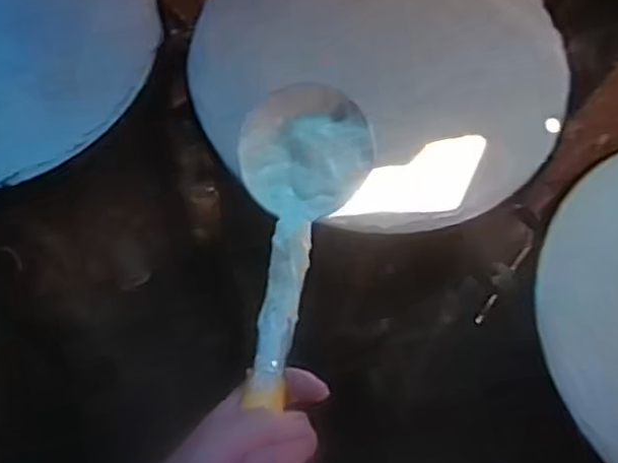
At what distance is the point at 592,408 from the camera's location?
0.563 meters

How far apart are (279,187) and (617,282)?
31.5 cm

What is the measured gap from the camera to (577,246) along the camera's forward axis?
61.0 centimetres

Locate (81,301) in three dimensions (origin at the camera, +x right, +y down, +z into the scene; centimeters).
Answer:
(-31.3, 9.6, 91.3)

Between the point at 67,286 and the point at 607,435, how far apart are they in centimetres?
64.8

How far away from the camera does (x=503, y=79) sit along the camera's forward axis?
26.98 inches

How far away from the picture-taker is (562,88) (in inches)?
27.50

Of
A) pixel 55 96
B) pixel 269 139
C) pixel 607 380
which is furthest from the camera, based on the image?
pixel 55 96

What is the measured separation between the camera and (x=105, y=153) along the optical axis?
2.506 ft

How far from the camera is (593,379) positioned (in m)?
0.569

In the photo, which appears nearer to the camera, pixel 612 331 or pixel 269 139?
pixel 269 139

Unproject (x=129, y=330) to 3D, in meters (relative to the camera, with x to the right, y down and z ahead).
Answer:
(-0.304, 0.168, 1.123)

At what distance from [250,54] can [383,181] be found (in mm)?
192

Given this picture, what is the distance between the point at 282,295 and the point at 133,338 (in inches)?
30.15

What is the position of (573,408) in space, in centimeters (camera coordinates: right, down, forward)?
(22.0, 14.9, 56.7)

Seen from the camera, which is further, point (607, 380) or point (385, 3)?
point (385, 3)

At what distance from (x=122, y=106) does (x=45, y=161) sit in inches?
3.66

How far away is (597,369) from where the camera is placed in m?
0.571

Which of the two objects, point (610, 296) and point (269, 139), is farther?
point (610, 296)

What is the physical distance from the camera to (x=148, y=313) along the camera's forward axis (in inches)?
44.11

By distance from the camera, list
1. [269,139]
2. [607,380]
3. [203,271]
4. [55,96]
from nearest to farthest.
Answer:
[269,139] → [607,380] → [55,96] → [203,271]

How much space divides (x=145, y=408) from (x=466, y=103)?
31.14 inches

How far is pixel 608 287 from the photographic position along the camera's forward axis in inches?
23.48
